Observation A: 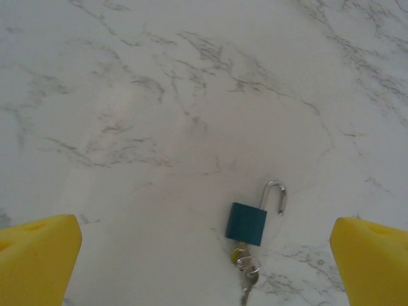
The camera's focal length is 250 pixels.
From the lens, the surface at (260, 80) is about two hundred five millimetres away.
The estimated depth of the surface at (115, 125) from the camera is one hundred seventy-three millimetres.
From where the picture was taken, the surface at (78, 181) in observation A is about one hundred sixty-one millimetres away.
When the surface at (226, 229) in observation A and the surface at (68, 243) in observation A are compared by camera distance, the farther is the surface at (226, 229) in observation A.
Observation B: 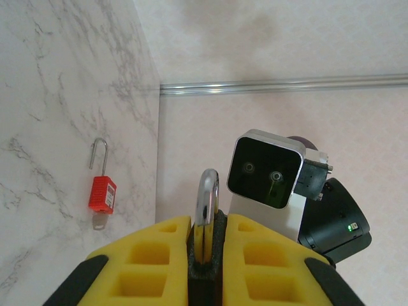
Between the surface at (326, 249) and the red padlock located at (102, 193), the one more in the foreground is the surface at (326, 249).
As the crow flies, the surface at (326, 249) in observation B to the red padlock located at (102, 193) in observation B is two hundred seventy-nine millimetres.
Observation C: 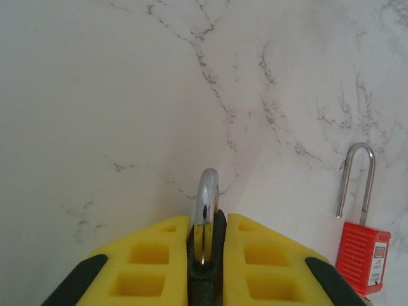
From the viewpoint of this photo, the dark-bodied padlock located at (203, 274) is sixty-seven millimetres away.
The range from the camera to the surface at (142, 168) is eighty-four millimetres.
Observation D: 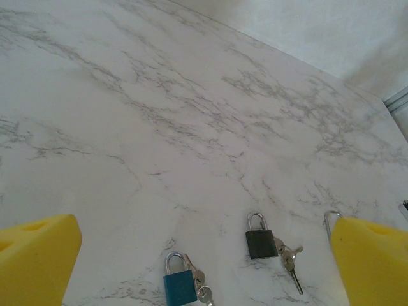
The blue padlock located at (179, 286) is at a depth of two hundred four millimetres.
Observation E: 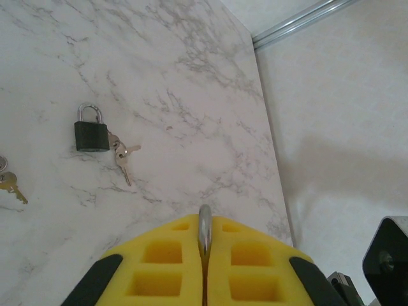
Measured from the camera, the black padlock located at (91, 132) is two hundred forty-four millimetres away.
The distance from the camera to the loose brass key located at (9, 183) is one hundred ninety millimetres.
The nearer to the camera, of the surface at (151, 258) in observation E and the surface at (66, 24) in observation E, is the surface at (151, 258) in observation E.
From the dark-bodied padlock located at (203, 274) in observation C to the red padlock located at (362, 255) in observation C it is one hundred fifty-eight millimetres.
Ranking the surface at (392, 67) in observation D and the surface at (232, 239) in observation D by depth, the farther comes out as the surface at (392, 67) in observation D.
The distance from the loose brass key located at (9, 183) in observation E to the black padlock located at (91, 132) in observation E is eighty millimetres.
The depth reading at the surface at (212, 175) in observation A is one hundred eighty millimetres.
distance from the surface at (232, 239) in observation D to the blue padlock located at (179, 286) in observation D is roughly seventy-eight millimetres
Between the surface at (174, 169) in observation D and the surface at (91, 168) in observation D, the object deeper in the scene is the surface at (174, 169) in observation D.
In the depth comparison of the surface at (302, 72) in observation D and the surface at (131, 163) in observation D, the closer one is the surface at (131, 163) in observation D.
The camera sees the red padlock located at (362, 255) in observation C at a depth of one hundred seventy-two millimetres.
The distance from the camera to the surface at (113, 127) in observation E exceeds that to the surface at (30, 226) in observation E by eighty-six millimetres.
